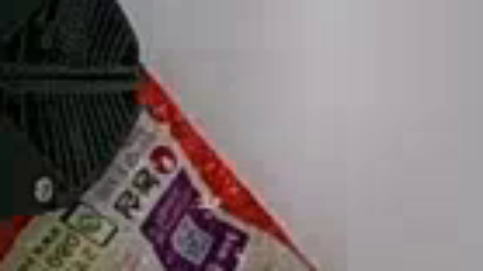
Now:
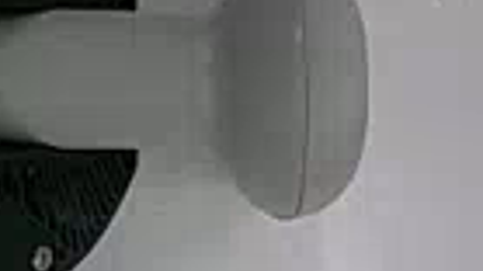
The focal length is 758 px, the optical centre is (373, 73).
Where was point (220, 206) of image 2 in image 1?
out of view
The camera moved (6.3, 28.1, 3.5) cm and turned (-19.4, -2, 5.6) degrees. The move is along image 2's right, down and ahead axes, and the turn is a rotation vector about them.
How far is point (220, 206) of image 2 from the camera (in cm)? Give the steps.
Same point in image 1: out of view, so can't triangulate
Depth by eye ≈ 24.1 cm
